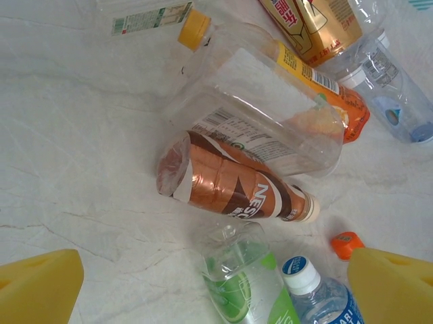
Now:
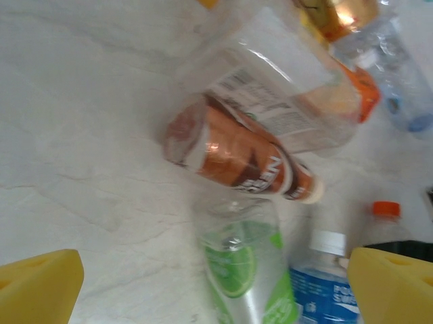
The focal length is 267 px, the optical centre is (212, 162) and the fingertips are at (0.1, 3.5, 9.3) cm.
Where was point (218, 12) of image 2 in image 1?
[197, 57]
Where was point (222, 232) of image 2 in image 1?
[215, 260]
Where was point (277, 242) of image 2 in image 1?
[269, 264]
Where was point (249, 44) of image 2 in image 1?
[223, 87]
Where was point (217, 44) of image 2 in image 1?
[194, 87]
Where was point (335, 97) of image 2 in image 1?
[316, 123]
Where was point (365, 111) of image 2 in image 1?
[354, 129]
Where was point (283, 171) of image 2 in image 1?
[273, 195]
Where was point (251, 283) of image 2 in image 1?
[247, 307]
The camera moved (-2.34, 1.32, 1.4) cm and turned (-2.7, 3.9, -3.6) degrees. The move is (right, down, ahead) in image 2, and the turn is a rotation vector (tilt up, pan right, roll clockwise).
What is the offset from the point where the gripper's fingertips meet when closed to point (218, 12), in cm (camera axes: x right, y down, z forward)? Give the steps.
Same point in image 1: (197, 57)
Lens distortion: small
Without the rotation = (197, 57) rotated by (2.7, -3.9, 3.6) degrees = (185, 40)
Disparity in x = 185 - 218 = -33 px
Pixels from centre = 185 - 212 = -27 px
Depth = (focal length * move right - pixels from centre * move ahead) / disparity = (267 * (-2.34) - (-27) * 1.4) / (-33) = (-624.78 - (-37.8)) / (-33) = -586.98 / (-33) = 17.8 cm
Right of the camera ~ 0.4 cm
Down from the camera ~ -10.2 cm
Offset = (right, down, depth) - fingertips = (0.4, -10.2, 17.8) - (0.1, 3.5, 9.3) = (0.3, -13.7, 8.5) cm
Is that point where the fingertips would close? no
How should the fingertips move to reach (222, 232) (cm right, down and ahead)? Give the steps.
Same point in image 1: (215, 260)
Lens distortion: small
Without the rotation = (215, 260) rotated by (2.7, -3.9, 3.6) degrees = (191, 246)
Disparity in x = 191 - 222 = -31 px
Pixels from centre = 191 - 212 = -21 px
Depth = (focal length * move right - pixels from centre * move ahead) / disparity = (267 * (-2.34) - (-21) * 1.4) / (-31) = (-624.78 - (-29.4)) / (-31) = -595.38 / (-31) = 19.2 cm
Right of the camera = (x - centre x) * depth / focal length = (222 - 212) * 19.2 / 267 = 0.7 cm
Down from the camera = (y - centre y) * depth / focal length = (232 - 162) * 19.2 / 267 = 5.0 cm
Offset = (right, down, depth) - fingertips = (0.7, 5.0, 19.2) - (0.1, 3.5, 9.3) = (0.6, 1.5, 9.9) cm
Is that point where the fingertips would close? no
